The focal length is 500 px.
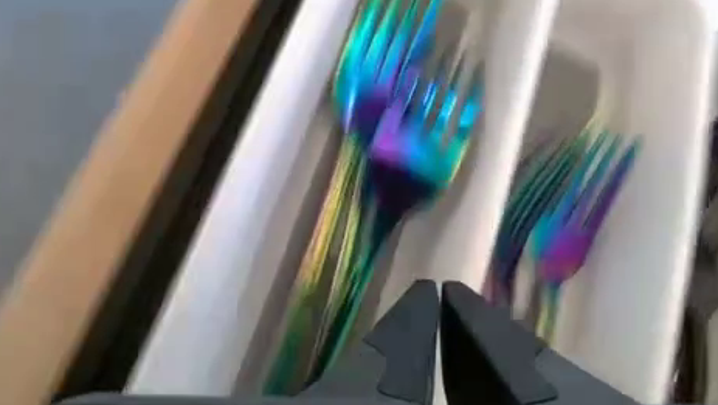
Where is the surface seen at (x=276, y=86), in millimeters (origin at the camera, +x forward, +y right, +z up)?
(124, -20, 28)

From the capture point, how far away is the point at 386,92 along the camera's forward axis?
0.152m

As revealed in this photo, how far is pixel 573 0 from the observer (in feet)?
0.598

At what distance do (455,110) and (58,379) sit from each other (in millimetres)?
126

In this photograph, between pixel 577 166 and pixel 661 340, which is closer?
pixel 661 340

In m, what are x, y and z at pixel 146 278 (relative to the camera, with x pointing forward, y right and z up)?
(0.132, -0.055, -0.020)

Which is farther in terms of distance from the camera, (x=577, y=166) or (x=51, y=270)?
(x=577, y=166)

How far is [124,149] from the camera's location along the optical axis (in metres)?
0.143

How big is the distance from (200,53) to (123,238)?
0.194 ft

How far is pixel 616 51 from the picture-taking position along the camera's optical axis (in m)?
0.191

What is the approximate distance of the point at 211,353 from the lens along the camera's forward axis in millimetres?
116

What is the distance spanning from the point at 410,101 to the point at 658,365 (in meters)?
0.101

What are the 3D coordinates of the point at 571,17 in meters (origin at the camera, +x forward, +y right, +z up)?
(0.188, 0.081, 0.070)

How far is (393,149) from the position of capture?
14.6cm

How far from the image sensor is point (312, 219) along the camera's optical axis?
0.145 meters

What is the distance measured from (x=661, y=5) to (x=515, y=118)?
8.8 centimetres

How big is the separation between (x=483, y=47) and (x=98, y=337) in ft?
0.462

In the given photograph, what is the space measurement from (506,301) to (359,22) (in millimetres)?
97

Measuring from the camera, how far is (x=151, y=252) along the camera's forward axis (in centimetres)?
13.4

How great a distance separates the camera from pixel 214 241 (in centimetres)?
11.2
